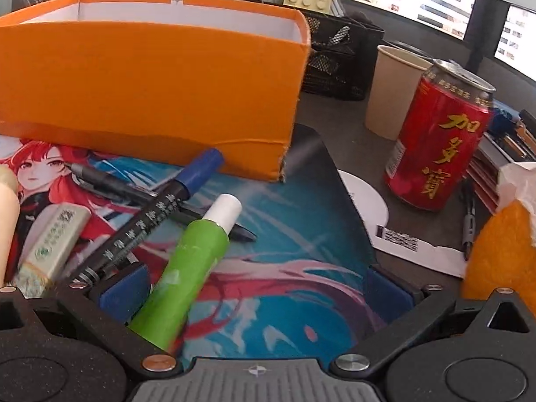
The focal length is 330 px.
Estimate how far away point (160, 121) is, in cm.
21.9
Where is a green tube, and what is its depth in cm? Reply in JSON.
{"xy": [188, 271], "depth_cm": 14.2}
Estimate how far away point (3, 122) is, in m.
0.229
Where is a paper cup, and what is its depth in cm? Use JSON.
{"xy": [395, 94], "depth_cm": 32.1}
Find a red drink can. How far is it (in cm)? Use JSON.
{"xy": [439, 134], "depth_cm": 21.0}
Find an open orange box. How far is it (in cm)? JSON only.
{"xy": [135, 81], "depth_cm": 20.1}
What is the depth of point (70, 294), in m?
0.078
